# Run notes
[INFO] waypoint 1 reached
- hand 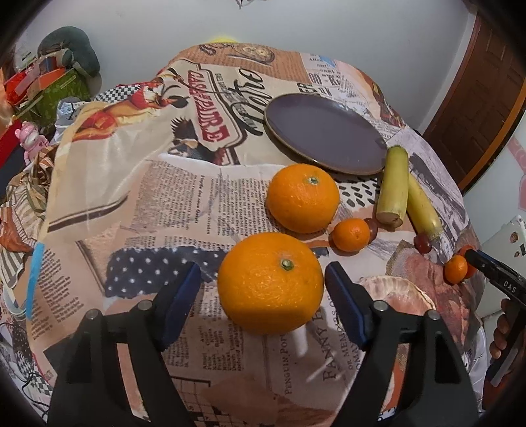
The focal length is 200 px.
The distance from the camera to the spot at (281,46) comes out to 97.3 cm.
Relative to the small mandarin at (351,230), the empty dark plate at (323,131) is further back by 12.1 cm.
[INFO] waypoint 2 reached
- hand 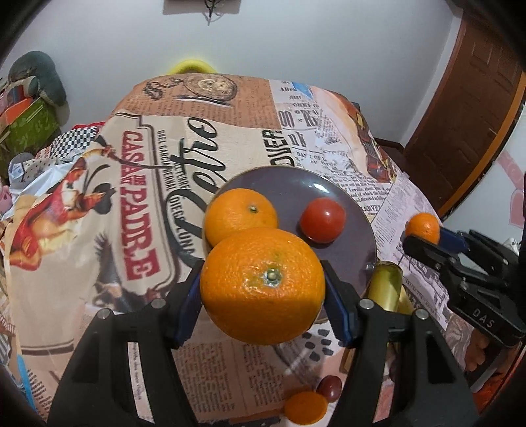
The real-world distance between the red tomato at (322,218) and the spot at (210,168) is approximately 17.4 cm.
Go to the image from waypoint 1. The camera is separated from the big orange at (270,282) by 9.8 cm.
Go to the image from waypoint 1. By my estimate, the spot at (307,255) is 11.4 cm from the camera.
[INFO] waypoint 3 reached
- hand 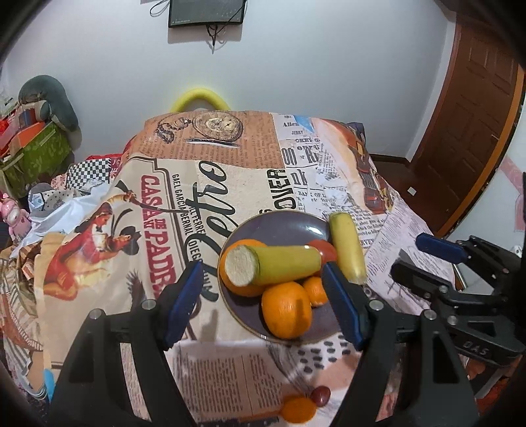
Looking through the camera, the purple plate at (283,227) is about 30.0 cm away.
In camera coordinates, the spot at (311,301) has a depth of 21.0 cm.
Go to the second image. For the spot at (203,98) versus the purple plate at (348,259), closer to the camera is the purple plate at (348,259).
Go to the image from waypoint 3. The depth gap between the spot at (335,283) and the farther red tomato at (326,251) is 14.4 cm.
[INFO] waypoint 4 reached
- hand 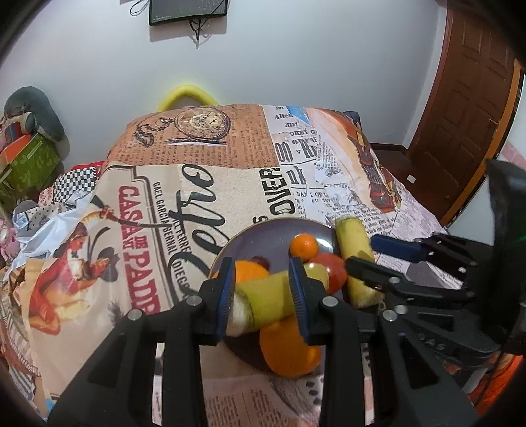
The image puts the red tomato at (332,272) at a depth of 18.9 cm.
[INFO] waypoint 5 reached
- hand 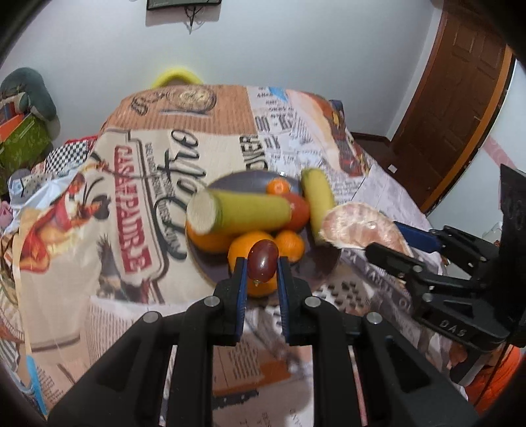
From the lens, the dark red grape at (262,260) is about 11.5 cm away.
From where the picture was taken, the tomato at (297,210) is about 23.3 cm away.
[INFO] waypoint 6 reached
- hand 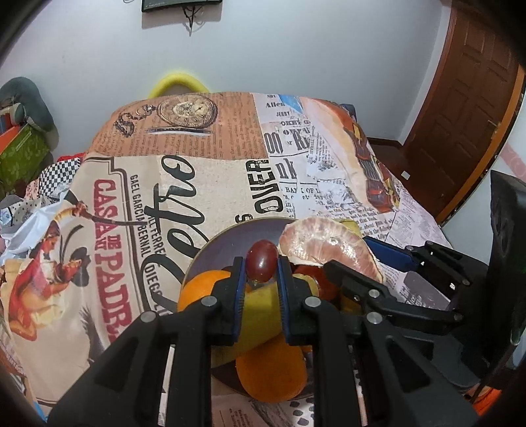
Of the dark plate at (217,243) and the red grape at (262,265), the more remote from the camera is the dark plate.
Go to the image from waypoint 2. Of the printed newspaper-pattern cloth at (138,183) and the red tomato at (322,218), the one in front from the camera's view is the red tomato.
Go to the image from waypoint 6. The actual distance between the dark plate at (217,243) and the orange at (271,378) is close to 14.1 cm.
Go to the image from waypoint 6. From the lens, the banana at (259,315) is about 11.0 cm away.
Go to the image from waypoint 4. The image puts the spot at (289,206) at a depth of 31.2 cm.
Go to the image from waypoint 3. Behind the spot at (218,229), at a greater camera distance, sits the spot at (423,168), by 128.1 cm.
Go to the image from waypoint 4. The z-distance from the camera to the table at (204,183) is 33.1 cm.
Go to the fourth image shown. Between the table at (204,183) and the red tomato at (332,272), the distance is 24.7 cm.
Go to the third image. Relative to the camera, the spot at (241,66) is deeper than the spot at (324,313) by 73.0 cm.
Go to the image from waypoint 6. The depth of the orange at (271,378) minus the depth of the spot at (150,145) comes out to -19.5 cm.
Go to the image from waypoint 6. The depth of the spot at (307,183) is 32.3 cm.
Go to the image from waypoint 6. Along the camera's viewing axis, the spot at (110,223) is 21.5 cm out.
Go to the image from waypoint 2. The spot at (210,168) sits 27.9 cm from the camera.
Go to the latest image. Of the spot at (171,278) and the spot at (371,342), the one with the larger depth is the spot at (171,278).
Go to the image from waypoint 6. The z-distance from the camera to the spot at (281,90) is 111.0 cm.
